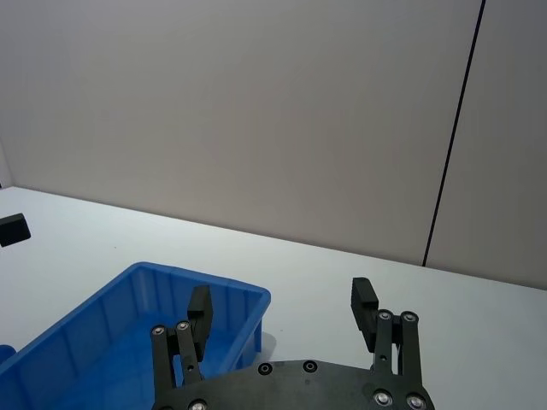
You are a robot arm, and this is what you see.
Between the spot at <440, 108> and the spot at <118, 383>, the nearer to the camera turns out to be the spot at <118, 383>.
distance from the spot at <150, 239> to the spot at <440, 108> is roughly fifty-two centimetres
The straight-line distance between the spot at <26, 262> and the spot at <264, 119> is forty-five centimetres.
In this image, the depth of the spot at <264, 119> is roughly fifty-six centimetres.
